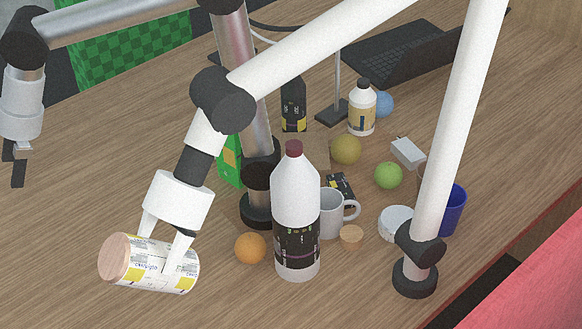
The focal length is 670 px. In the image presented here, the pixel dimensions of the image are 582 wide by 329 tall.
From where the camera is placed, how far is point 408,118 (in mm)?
1659

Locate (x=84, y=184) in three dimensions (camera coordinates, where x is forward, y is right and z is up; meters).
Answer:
(1.513, -0.466, -0.044)

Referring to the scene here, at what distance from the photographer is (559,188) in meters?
1.463

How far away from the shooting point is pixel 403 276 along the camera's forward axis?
1253 mm

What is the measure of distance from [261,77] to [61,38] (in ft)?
1.501

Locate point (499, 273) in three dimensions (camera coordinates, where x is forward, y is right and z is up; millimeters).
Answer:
(2443, 759, -395)

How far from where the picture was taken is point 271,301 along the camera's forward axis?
49.62 inches

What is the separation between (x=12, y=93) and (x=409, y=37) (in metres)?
1.126

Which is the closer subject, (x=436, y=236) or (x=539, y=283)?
(x=539, y=283)

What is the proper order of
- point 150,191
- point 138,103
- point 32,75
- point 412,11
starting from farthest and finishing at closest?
point 412,11, point 138,103, point 32,75, point 150,191

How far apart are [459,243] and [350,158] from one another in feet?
1.000

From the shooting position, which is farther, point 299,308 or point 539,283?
point 299,308

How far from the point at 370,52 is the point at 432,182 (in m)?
0.839

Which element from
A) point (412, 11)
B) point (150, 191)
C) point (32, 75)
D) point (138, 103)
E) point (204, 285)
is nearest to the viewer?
point (150, 191)

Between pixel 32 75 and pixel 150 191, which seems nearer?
pixel 150 191

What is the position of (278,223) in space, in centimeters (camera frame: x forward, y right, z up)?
(119.8, -2.1, -10.6)

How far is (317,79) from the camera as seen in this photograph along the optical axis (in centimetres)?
179.3

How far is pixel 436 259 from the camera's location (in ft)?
3.943

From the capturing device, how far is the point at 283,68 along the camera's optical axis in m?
0.845

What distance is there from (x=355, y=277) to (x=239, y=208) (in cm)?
28.2

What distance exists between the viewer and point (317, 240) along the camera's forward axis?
1.245 metres

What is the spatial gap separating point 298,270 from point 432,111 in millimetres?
627

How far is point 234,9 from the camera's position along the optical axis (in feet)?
3.465
